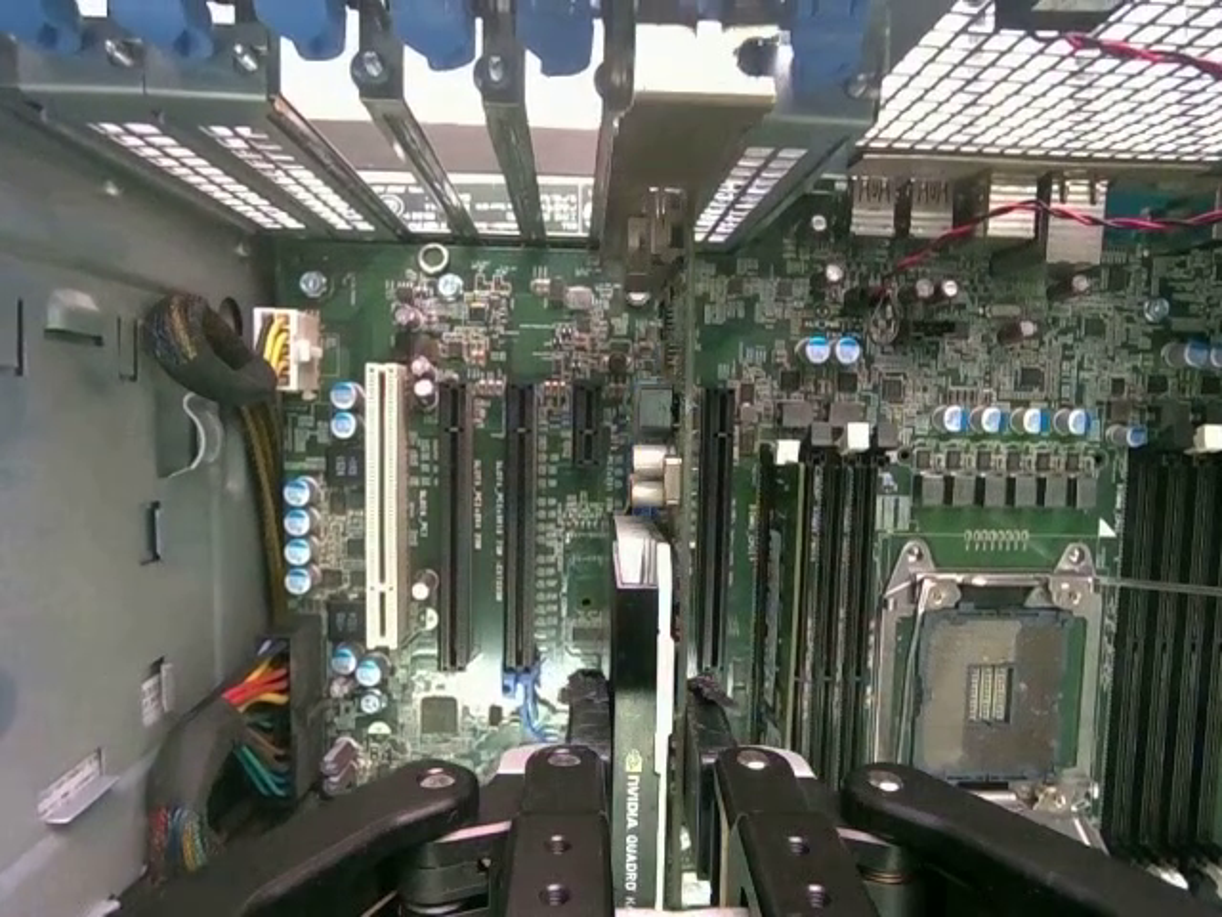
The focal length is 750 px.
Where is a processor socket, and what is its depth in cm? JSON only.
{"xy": [991, 686], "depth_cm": 25.0}
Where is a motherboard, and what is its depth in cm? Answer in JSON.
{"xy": [478, 327], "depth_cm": 23.5}
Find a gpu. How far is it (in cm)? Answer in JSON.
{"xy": [640, 633], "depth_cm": 13.1}
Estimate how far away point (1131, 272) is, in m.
0.24
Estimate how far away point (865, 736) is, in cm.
25.0
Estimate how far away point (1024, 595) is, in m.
0.25
